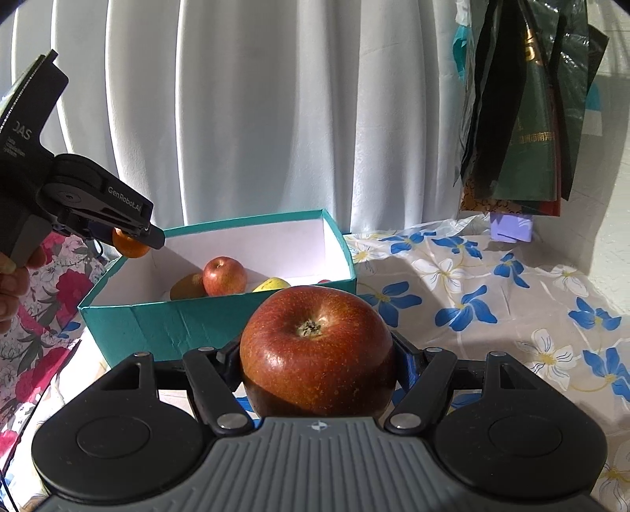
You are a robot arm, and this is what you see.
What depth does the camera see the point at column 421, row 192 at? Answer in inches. Roughly 22.3 in.
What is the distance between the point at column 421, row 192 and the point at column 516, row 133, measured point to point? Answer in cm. It comes to 27.9 cm.
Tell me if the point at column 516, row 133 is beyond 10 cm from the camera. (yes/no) Yes
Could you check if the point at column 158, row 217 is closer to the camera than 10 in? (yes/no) No
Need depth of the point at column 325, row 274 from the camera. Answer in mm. Estimated at 463 mm.
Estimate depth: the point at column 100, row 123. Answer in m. Around 0.441 m.
